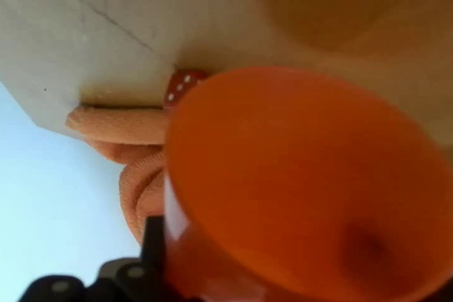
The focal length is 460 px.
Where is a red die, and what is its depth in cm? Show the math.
Pixel: (185, 77)
Endpoints: (163, 99), (196, 69)
Apparent size = sqrt((196 - 163)**2 + (99 - 69)**2) = 45 px
Physical size ~ 1.8 cm
Depth = focal length * physical size / apparent size = 460 * 1.8 / 45 = 18.4 cm
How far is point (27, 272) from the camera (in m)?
0.50
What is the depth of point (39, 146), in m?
0.48
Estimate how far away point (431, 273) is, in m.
0.11
